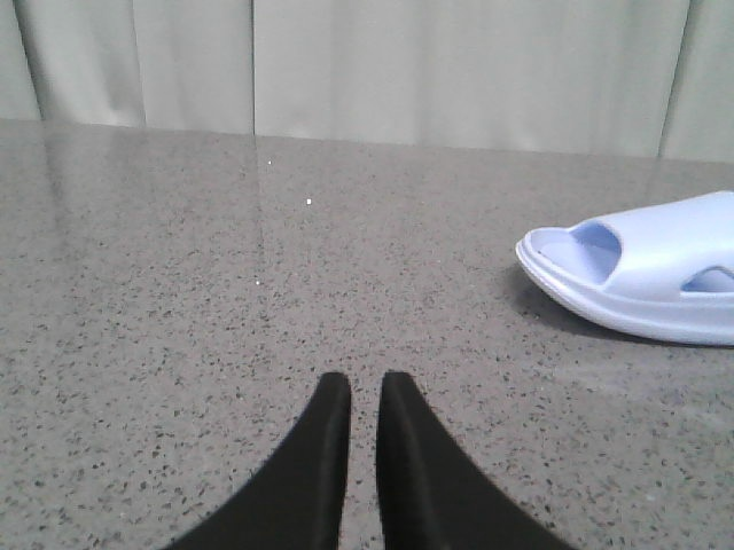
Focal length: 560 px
How much further from the camera does pixel (x=227, y=109) appear to be than pixel (x=262, y=473)? Round it. 53 cm, approximately.
Determine whether pixel (x=445, y=320) or pixel (x=701, y=69) is closer to the camera. Pixel (x=445, y=320), by the look of it.
Of the two, pixel (x=242, y=220) and pixel (x=570, y=99), which one is farther back? Pixel (x=570, y=99) sits farther back.
Can you tell if pixel (x=192, y=465) is more than 10 cm away from the camera? Answer yes or no. yes
distance pixel (x=192, y=465) and pixel (x=570, y=99)
Round it. Somewhere around 53 cm.
